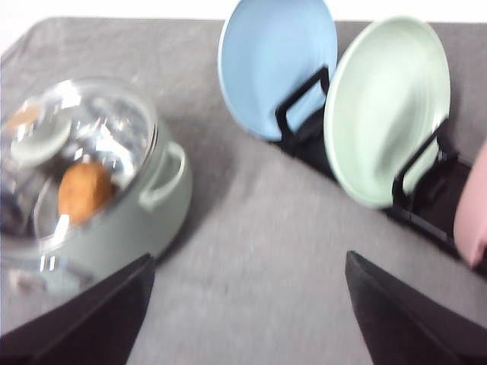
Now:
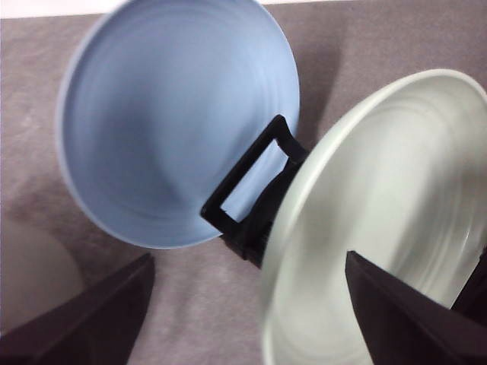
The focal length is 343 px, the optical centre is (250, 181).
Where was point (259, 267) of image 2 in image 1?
[303, 159]
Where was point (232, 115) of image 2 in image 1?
[295, 66]
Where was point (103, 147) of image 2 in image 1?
[232, 61]
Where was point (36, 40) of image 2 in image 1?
[141, 32]
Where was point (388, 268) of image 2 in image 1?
[385, 138]
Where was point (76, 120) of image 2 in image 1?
[226, 40]
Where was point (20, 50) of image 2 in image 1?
[127, 37]
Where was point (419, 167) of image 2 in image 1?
[405, 82]
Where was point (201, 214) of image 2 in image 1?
[276, 113]
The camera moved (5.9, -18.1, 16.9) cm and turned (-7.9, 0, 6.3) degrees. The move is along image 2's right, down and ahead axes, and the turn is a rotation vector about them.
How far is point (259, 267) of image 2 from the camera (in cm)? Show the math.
Same point in image 1: (303, 159)
Lens distortion: small
With the camera's turn undone = (303, 159) rotated by (7.9, 0, -6.3) degrees = (299, 105)
Shift in y = 105 - 267 = -162 px
Pixels from centre = 105 - 181 = -76 px
Depth = (focal length * move down - pixels from centre * move ahead) / shift = (343 * (-18.1) - (-76) * 16.9) / (-162) = (-6208.3 - (-1284.4)) / (-162) = -4923.9 / (-162) = 30.4 cm
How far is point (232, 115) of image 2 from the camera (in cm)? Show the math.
Same point in image 1: (295, 66)
Lens distortion: small
With the camera's turn undone = (295, 66) rotated by (7.9, 0, -6.3) degrees = (281, 6)
Shift in y = 6 - 115 = -109 px
Pixels from centre = 6 - 181 = -175 px
Depth = (focal length * move down - pixels from centre * move ahead) / shift = (343 * (-18.1) - (-175) * 16.9) / (-109) = (-6208.3 - (-2957.5)) / (-109) = -3250.8 / (-109) = 29.8 cm
